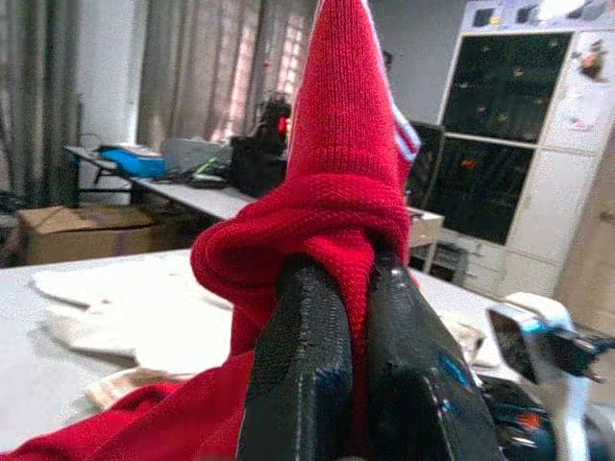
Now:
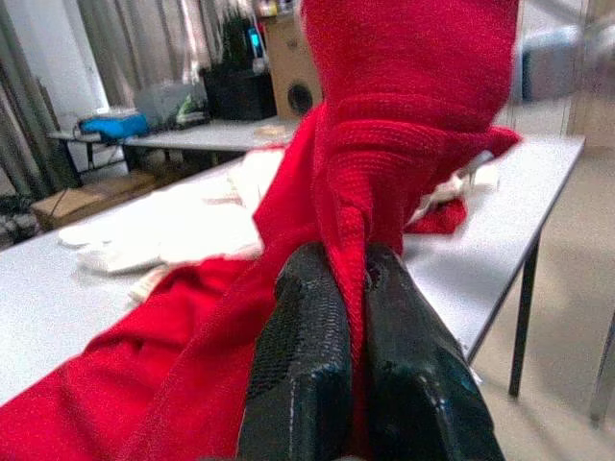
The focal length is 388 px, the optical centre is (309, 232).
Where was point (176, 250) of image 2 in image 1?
[154, 351]
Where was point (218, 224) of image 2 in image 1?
[207, 332]
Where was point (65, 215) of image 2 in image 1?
[49, 233]
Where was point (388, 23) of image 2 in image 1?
moved
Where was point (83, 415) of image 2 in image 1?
out of view
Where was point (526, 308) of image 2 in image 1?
out of view
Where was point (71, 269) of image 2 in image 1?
[32, 324]
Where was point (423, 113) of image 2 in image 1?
moved
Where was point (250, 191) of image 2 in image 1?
hidden
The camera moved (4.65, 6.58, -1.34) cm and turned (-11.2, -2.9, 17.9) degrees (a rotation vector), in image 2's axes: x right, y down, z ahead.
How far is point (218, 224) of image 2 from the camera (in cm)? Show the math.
Match in image 1: (207, 332)
Lens distortion: small
Corrected for the turn = (207, 332) rotated by (11.2, 2.9, -17.9) degrees = (253, 277)
Disparity in y = 277 - 224 = 53 px
Pixels from centre = 277 - 232 = 45 px
Depth = (focal length * move down - pixels from centre * move ahead) / disparity = (388 * 6.58 - 45 * (-1.34)) / 53 = (2553.04 - (-60.3)) / 53 = 2613.34 / 53 = 49.3 cm
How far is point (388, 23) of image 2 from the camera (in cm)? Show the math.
Match in image 1: it moved, so can't triangulate
Depth by eye: about 8.2 cm
